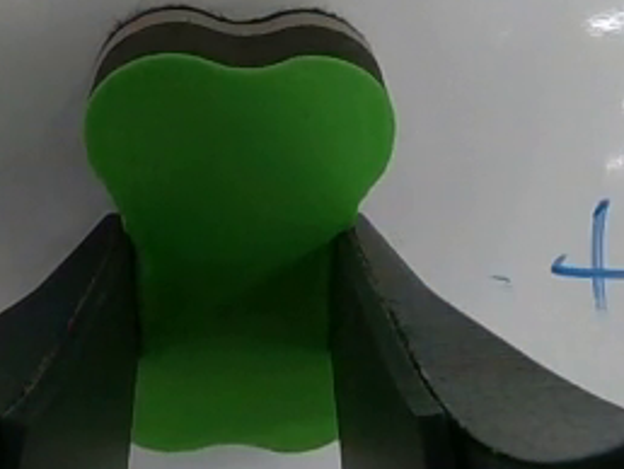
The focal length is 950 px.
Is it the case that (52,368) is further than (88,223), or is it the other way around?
(88,223)

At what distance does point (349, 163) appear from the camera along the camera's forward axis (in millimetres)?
119

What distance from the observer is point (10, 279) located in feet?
0.483

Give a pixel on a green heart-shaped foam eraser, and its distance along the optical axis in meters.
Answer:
(238, 143), 0.115 meters

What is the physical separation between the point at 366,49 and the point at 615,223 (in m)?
0.063

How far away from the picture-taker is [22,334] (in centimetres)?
9.6

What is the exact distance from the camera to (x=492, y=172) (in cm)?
15.3

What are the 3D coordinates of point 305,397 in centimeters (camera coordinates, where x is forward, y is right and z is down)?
(14.3, -0.1, 2.4)

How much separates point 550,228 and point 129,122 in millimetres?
80

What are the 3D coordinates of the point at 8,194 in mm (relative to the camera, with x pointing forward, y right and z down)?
(139, -45, -6)

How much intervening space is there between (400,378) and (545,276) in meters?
0.085

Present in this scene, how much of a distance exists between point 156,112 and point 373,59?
0.029 m

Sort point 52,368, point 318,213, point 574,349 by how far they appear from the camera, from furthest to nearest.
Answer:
point 574,349 > point 318,213 > point 52,368

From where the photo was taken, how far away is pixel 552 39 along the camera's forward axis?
0.464 ft

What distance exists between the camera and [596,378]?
185mm

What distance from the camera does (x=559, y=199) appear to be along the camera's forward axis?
15.9 cm

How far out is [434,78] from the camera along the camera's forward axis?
14.1 cm

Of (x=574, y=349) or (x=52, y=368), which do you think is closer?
(x=52, y=368)
